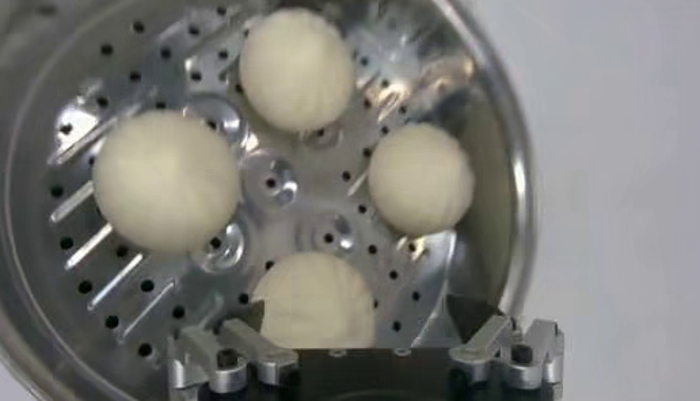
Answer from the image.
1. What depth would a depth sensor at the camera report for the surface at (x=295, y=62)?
26.3 centimeters
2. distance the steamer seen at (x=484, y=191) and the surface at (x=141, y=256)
21.3 centimeters
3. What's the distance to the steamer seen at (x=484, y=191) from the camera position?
29.4 centimeters
